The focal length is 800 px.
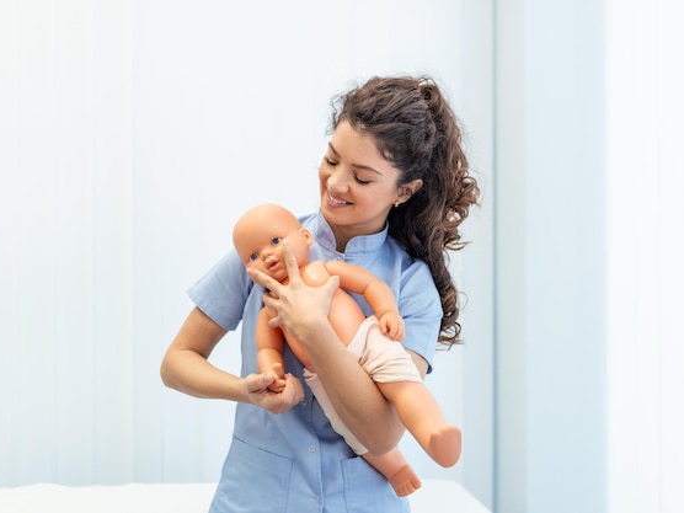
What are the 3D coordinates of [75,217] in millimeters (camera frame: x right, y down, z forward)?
(-960, -142, 2875)

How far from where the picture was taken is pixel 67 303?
9.41 feet

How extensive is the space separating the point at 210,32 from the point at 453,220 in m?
1.58

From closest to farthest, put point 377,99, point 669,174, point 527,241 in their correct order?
point 377,99 < point 669,174 < point 527,241

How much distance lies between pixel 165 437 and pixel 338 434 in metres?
1.55

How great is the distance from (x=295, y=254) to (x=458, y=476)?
1.85 metres

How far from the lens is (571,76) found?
2.74 m

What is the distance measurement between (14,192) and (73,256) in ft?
1.00

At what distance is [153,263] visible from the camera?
2.90 m

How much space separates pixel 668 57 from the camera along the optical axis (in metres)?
2.22

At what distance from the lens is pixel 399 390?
1.39 meters

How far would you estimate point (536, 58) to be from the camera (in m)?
2.76

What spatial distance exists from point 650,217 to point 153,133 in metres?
1.71

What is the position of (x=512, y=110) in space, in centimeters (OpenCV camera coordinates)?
(61, -52, 288)

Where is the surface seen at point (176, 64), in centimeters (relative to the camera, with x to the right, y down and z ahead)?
(-60, -70, 291)

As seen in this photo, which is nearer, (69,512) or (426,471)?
(69,512)

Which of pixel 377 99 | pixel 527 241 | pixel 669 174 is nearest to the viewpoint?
pixel 377 99

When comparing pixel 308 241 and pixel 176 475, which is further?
pixel 176 475

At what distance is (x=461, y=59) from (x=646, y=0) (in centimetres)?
81

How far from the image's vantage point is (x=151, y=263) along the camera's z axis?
2.90m

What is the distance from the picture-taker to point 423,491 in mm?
2567

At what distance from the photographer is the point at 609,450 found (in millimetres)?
2619

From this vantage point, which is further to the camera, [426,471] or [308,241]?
[426,471]
